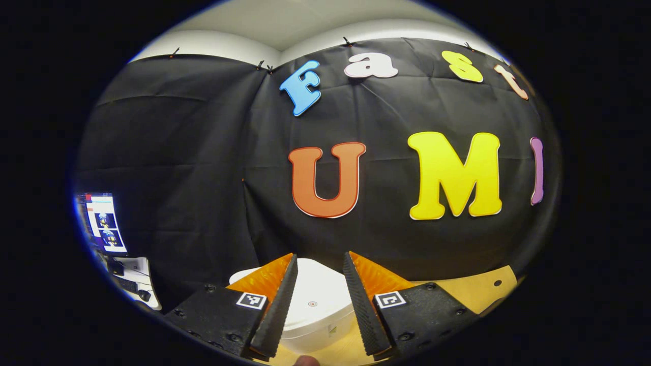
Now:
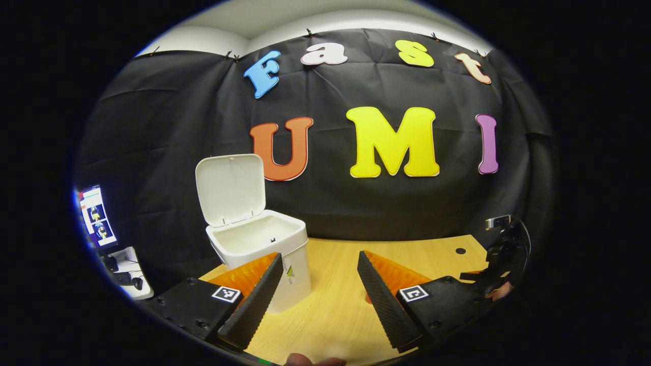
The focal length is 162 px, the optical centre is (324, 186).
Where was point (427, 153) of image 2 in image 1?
[493, 189]
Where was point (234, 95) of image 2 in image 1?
[270, 111]
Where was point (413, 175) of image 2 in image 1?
[477, 214]
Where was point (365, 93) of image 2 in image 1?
[426, 115]
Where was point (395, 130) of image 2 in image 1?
[463, 162]
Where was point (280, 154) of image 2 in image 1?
[324, 186]
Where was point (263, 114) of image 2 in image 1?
[304, 135]
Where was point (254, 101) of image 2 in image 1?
[293, 120]
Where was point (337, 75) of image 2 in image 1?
[390, 91]
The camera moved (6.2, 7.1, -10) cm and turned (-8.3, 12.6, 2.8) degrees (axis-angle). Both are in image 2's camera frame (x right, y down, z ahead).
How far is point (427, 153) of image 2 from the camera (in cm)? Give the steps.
Same point in image 1: (493, 189)
Lens distortion: too large to triangulate
Depth by eye ≈ 48.4 cm
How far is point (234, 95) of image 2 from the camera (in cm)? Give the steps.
Same point in image 1: (270, 111)
Lens distortion: too large to triangulate
Depth by eye ≈ 66.1 cm
